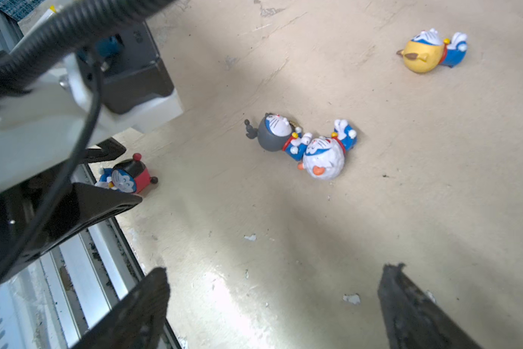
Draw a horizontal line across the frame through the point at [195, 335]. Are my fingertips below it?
No
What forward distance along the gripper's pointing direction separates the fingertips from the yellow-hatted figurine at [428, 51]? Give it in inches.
5.4 in
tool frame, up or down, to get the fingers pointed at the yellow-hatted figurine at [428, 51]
Up
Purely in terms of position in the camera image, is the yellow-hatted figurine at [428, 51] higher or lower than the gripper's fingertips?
Higher
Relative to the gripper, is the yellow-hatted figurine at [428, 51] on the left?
No
